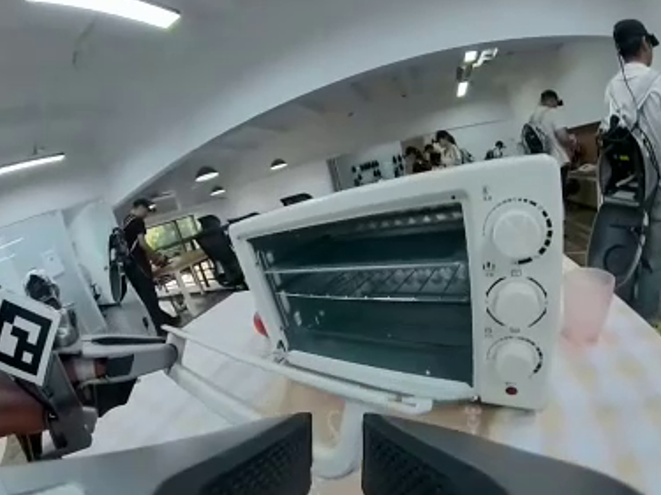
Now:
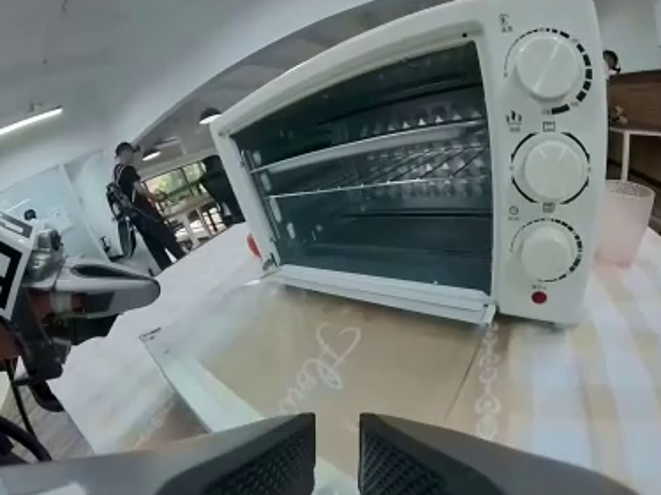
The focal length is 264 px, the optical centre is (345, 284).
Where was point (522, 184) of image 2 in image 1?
[495, 313]
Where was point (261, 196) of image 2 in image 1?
[273, 291]
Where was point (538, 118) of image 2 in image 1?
[507, 267]
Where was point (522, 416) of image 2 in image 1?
hidden
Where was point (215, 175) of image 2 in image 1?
[210, 233]
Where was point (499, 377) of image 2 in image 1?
hidden
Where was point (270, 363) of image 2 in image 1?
hidden
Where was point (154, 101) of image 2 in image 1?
[154, 156]
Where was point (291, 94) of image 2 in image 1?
[307, 220]
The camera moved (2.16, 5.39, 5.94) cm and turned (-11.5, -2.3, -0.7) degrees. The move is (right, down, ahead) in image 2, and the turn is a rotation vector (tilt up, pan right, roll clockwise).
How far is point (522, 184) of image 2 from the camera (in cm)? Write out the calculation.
Same point in image 1: (495, 313)
Lens distortion: too large to triangulate
Depth by eye ~ 15.9 cm
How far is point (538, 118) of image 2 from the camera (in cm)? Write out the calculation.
Same point in image 1: (507, 267)
Lens distortion: too large to triangulate
Depth by eye ~ 13.0 cm
